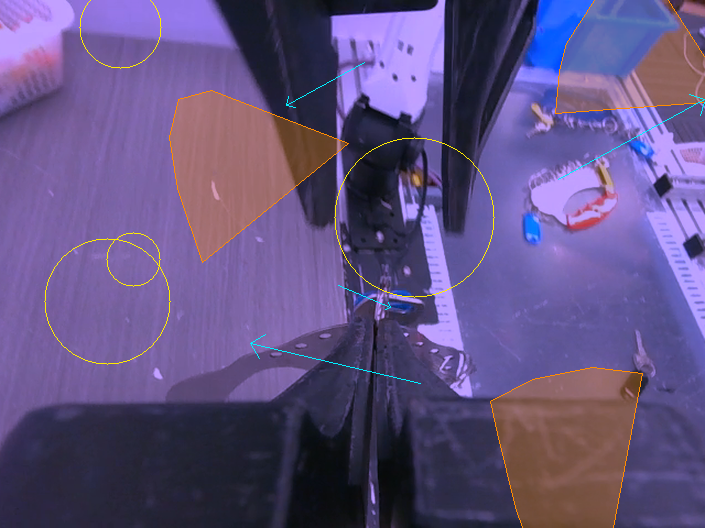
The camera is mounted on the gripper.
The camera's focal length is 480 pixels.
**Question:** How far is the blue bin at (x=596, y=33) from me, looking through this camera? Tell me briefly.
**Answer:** Around 77.2 cm.

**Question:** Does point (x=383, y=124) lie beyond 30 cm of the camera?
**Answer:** yes

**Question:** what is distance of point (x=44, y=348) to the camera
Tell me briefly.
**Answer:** Around 47.1 cm.

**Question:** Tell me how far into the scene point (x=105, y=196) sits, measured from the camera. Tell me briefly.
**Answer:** 57.0 cm.

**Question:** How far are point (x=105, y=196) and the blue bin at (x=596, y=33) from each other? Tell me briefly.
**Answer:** Close to 78.9 cm.

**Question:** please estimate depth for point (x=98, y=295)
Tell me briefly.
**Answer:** 50.6 cm, roughly.

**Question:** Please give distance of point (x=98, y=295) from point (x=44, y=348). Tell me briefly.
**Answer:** They're about 6.8 cm apart.

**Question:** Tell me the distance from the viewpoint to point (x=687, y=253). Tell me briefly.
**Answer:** Point (x=687, y=253) sits about 65.6 cm away.

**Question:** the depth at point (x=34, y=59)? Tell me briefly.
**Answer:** Roughly 57.5 cm.

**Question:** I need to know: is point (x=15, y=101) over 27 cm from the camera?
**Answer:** yes

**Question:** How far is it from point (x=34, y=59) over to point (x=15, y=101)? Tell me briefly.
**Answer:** My estimate is 6.2 cm.

